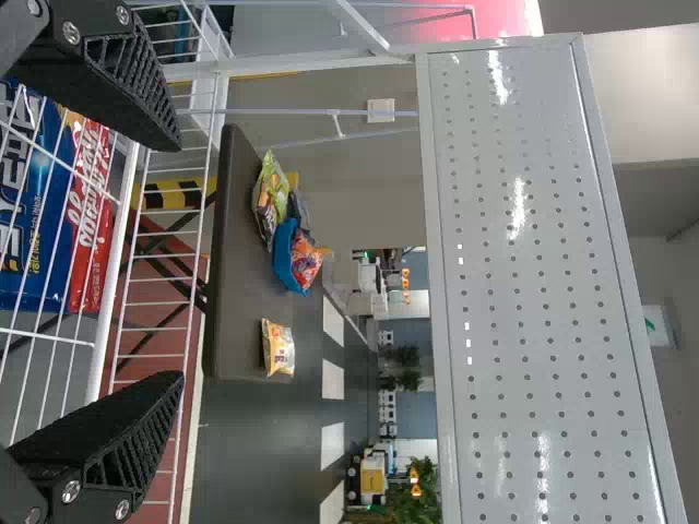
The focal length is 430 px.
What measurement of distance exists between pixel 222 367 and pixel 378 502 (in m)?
7.359

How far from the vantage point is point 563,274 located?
0.405 m

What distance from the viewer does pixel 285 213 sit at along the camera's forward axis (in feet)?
5.486

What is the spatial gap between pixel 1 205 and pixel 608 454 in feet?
1.913

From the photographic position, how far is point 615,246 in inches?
16.04

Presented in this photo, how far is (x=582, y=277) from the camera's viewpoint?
15.83 inches

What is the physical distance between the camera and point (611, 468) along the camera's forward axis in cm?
35.5

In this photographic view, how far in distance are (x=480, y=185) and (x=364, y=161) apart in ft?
4.696

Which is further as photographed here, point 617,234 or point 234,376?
point 234,376

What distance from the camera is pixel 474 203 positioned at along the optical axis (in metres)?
0.435

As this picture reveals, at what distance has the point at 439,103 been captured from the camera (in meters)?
0.474

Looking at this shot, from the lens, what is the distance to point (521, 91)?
0.470m

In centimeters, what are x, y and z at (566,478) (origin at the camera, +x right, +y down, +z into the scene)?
(17.6, 18.3, 35.4)

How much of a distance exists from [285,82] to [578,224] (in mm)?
1860

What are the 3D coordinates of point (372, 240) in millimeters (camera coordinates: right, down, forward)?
(101, -103, 2354)

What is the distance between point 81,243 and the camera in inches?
17.69

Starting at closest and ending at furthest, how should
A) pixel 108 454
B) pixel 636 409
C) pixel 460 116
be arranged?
pixel 108 454 < pixel 636 409 < pixel 460 116

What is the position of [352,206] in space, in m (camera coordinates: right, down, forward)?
(-0.010, -0.241, 1.975)

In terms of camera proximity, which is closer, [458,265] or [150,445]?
[150,445]

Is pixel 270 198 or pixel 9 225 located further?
pixel 270 198

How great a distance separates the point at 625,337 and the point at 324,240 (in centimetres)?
200.6

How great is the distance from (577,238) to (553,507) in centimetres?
23.8

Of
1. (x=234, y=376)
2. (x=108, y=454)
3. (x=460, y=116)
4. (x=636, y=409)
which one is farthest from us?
(x=234, y=376)
